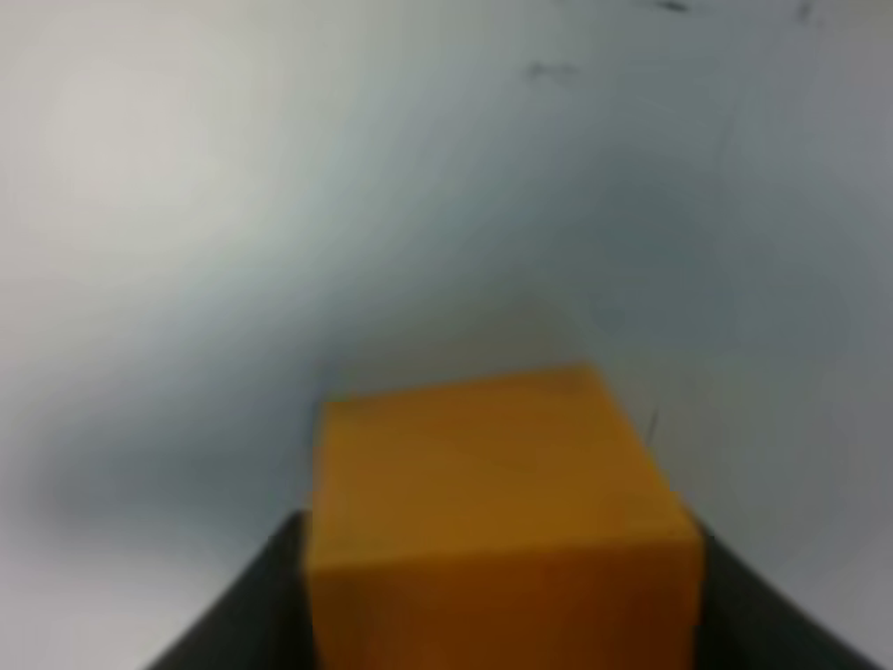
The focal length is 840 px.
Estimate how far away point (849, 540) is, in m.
0.135
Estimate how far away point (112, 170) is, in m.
0.106
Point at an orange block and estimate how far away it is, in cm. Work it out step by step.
Position in the image: (497, 515)
Opposite edges: (311, 518), (691, 518)
Size in pixels = 691 − 311 = 380 px
Real size ≈ 4.2 cm
Depth = focal length × real size ÷ size in pixels = 840 × 4.2 ÷ 380 = 9.3 cm
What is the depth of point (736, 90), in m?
0.109
